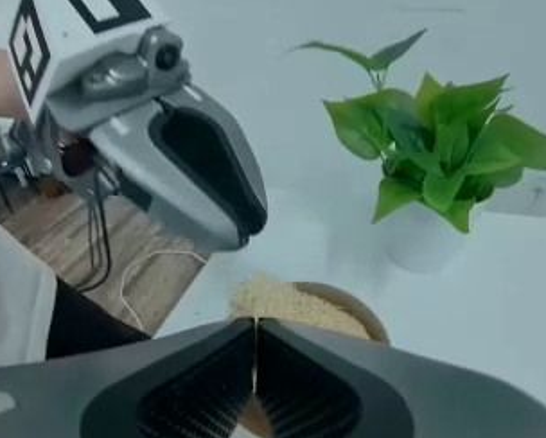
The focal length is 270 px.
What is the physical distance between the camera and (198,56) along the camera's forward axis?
115.3 cm

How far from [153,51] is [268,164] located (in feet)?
4.24

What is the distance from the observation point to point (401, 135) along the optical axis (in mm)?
217

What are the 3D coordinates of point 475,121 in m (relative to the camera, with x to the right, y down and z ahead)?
(0.165, -0.075, 0.182)

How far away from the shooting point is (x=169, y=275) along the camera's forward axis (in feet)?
4.32

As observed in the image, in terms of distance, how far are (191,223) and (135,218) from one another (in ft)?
6.04

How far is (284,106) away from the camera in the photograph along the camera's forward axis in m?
1.19

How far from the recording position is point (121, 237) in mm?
1584

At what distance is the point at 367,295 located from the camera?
252 mm

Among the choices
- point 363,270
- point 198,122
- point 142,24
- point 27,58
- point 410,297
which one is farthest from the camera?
point 363,270

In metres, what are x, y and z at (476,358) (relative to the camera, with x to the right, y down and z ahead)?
(0.166, 0.117, 0.184)

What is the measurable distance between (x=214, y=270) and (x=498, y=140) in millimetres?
282

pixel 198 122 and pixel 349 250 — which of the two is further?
pixel 349 250

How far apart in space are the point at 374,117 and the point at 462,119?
0.254ft

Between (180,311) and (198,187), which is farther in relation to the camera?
(180,311)

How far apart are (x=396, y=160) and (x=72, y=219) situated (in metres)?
2.21

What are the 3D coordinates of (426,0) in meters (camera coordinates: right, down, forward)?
(0.585, -0.792, 0.744)

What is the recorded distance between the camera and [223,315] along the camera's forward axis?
9.84 inches

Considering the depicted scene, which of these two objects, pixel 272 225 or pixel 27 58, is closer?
pixel 27 58

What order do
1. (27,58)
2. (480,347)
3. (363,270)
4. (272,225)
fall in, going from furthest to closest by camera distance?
(272,225)
(363,270)
(480,347)
(27,58)

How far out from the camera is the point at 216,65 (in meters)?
1.16

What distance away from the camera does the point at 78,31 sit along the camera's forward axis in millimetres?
91

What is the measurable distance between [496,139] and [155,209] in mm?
219
